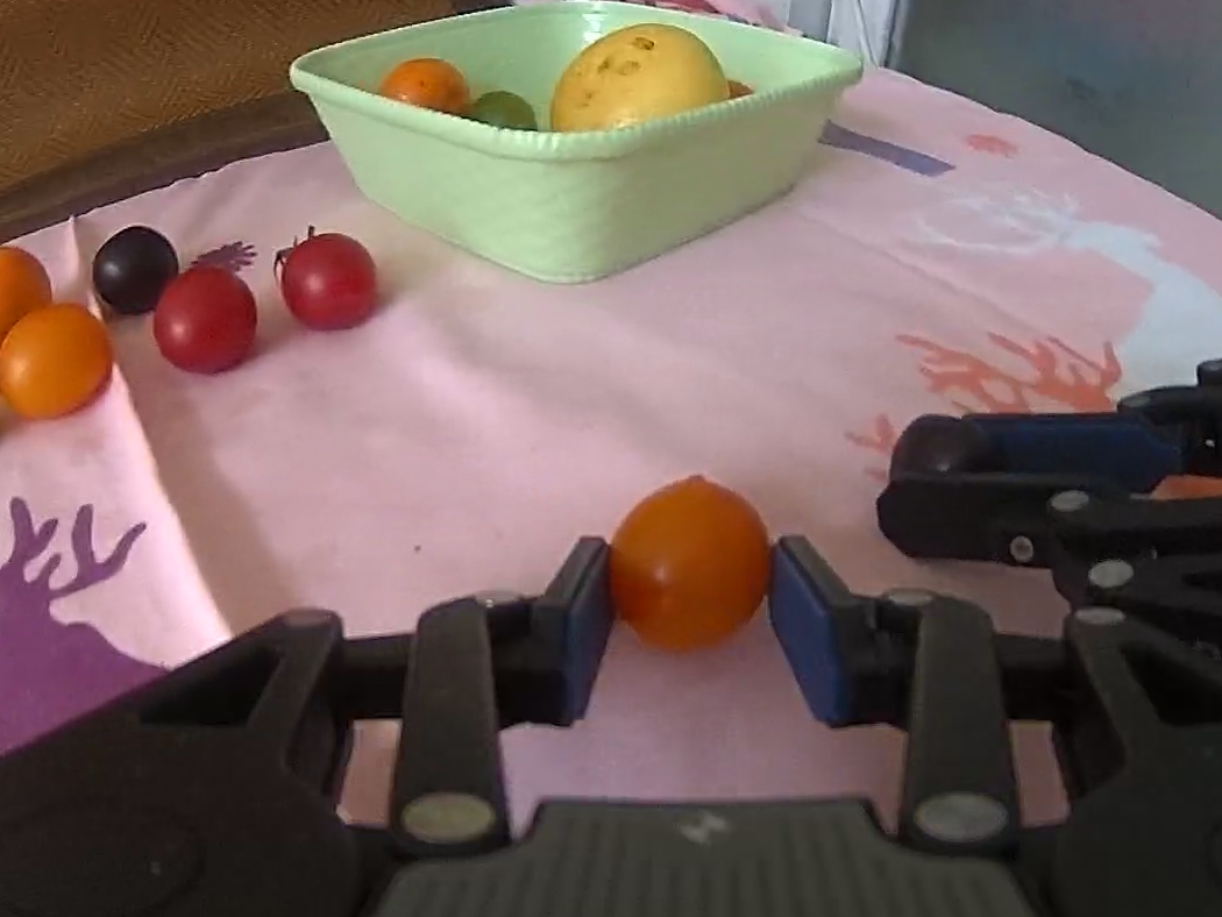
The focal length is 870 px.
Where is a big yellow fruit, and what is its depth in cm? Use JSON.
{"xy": [639, 73], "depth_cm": 27.5}
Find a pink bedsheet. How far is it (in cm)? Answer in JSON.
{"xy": [950, 257], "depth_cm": 30.3}
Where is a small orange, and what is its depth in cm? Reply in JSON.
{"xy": [57, 357], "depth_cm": 18.2}
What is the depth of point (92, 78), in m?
0.353
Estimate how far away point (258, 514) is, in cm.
17.3
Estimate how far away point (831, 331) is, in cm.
25.5
